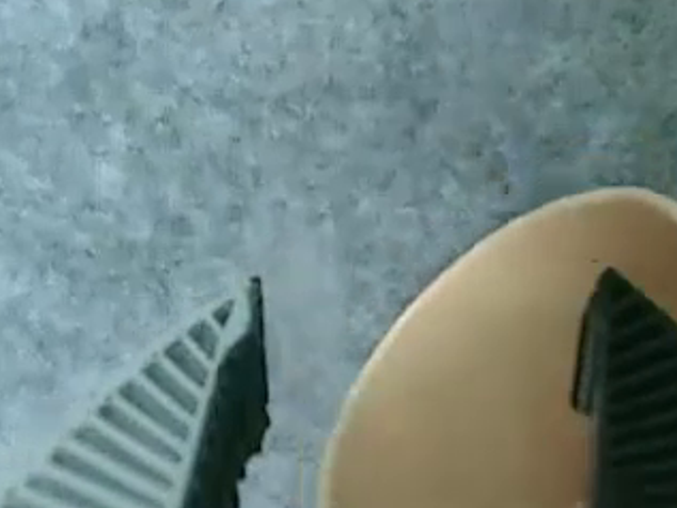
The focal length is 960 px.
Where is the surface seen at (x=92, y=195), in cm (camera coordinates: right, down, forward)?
(-4.6, -1.1, 18.3)

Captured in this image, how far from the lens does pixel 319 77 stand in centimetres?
17.8

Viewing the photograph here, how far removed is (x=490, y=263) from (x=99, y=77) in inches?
3.17

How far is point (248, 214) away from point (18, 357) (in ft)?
0.180

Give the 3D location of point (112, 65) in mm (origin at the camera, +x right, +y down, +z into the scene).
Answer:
(-41, -34, 174)

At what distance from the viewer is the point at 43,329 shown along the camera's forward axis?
0.192 metres

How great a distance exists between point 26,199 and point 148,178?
0.91 inches

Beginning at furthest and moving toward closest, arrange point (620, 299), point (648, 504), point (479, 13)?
1. point (479, 13)
2. point (620, 299)
3. point (648, 504)

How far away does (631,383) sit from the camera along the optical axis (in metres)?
0.109

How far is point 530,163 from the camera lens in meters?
0.185

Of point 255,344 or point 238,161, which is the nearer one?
point 255,344

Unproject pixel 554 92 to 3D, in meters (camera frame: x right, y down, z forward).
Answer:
(0.041, -0.031, 0.181)

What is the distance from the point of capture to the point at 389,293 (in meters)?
0.191

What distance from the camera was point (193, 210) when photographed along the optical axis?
18.4 centimetres

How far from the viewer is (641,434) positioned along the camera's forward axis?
0.101 meters

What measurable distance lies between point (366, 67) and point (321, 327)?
2.04 inches

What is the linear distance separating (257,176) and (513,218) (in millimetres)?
50

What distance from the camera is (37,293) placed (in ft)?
0.623

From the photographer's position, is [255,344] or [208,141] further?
[208,141]

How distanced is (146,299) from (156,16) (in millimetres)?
55

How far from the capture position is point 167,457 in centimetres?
10.1

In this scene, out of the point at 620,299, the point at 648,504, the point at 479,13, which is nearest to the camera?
the point at 648,504
